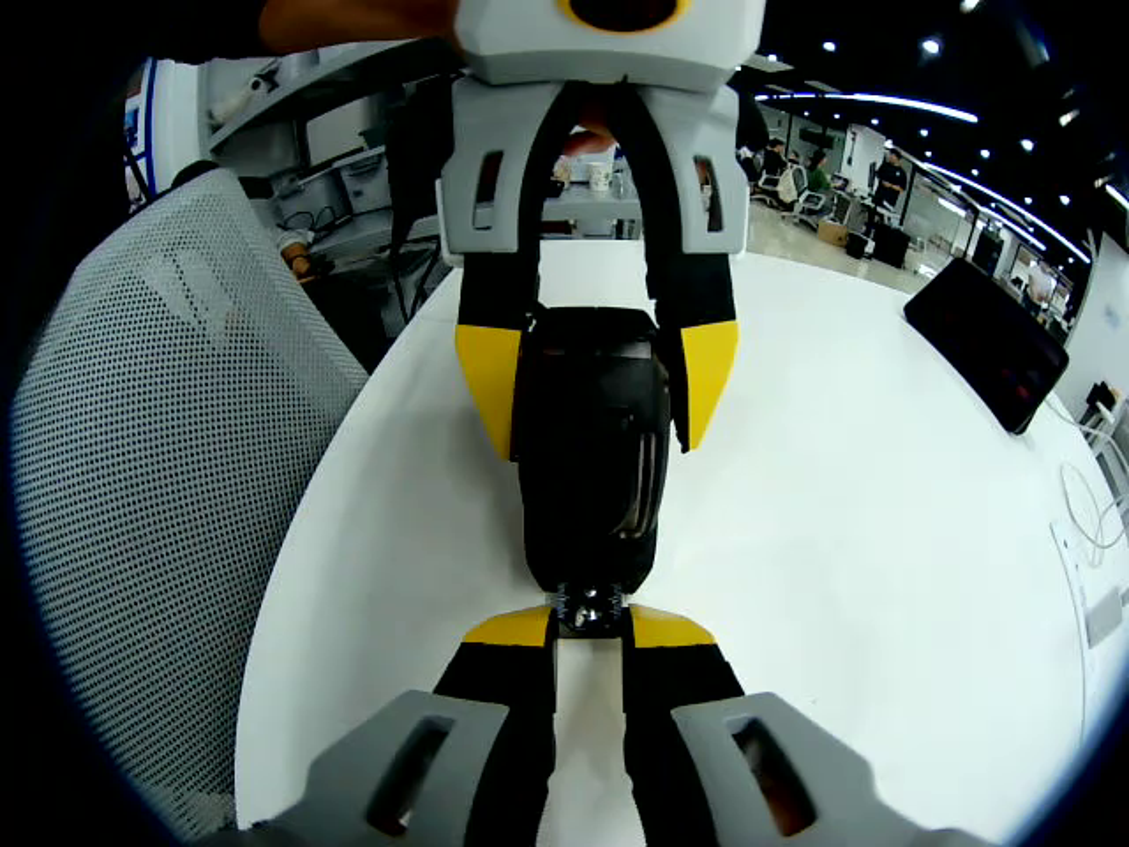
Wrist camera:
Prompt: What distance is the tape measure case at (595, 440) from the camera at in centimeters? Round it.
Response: approx. 10 cm

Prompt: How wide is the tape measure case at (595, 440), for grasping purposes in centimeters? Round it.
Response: approx. 4 cm

